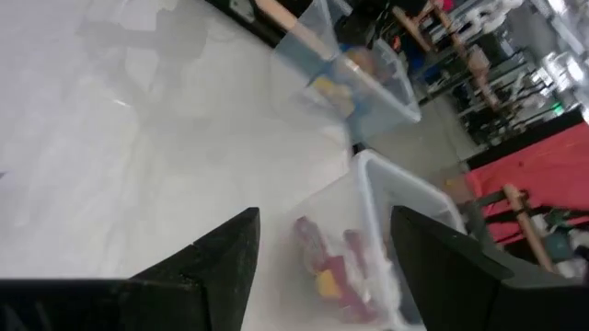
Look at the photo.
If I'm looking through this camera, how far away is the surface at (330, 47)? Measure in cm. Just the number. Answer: 39.9
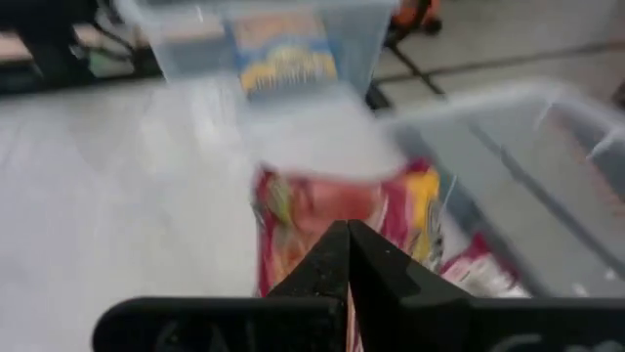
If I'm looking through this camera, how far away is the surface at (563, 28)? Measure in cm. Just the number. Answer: 267.7
